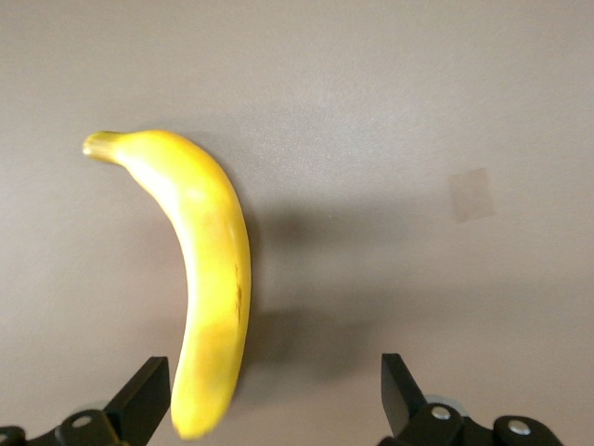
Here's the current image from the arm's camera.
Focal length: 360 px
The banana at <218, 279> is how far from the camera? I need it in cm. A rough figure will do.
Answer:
19 centimeters
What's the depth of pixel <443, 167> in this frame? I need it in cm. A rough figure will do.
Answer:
21 centimeters
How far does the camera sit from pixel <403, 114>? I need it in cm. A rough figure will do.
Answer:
21 centimeters
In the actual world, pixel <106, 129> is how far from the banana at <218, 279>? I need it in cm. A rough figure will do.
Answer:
12 centimeters
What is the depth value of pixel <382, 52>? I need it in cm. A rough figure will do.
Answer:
20 centimeters
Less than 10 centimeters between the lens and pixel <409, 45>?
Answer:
No
